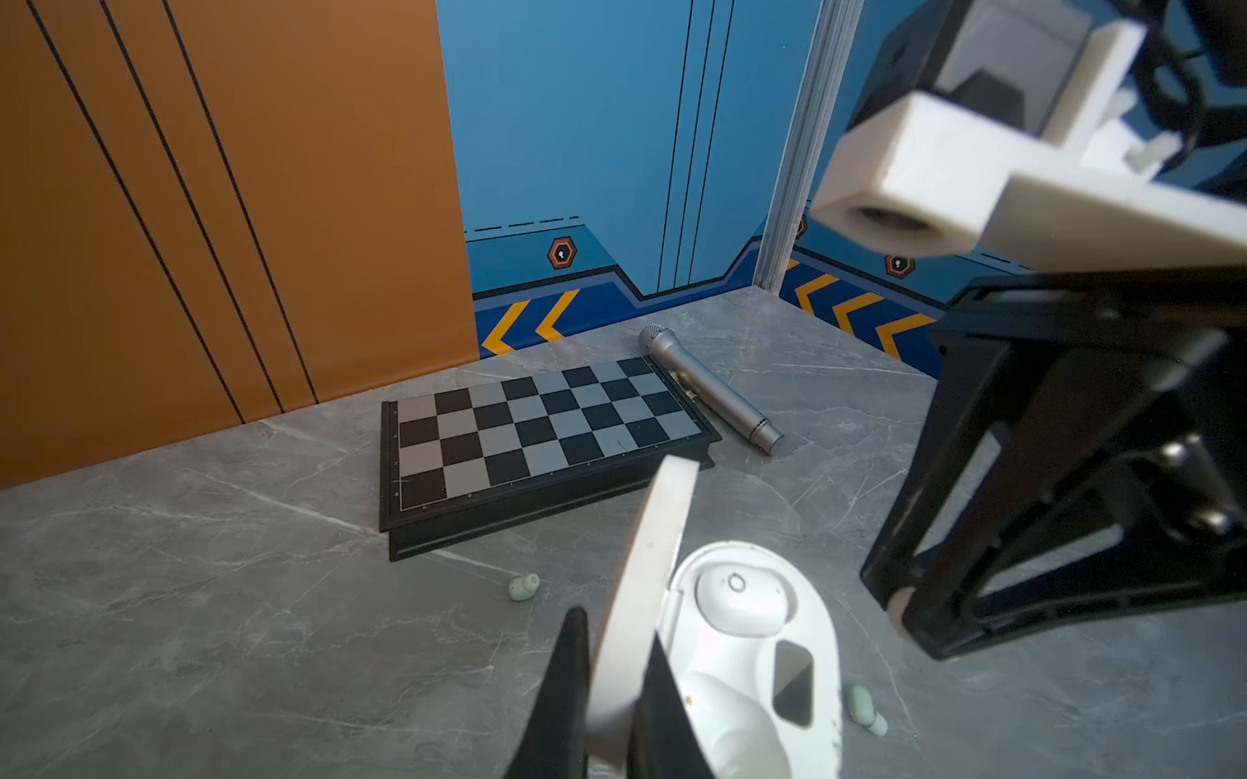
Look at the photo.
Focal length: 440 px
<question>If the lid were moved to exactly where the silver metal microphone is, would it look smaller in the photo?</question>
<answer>yes</answer>
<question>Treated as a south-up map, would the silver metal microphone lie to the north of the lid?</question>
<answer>no</answer>
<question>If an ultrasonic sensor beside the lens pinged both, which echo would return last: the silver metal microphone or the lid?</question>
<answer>the silver metal microphone</answer>
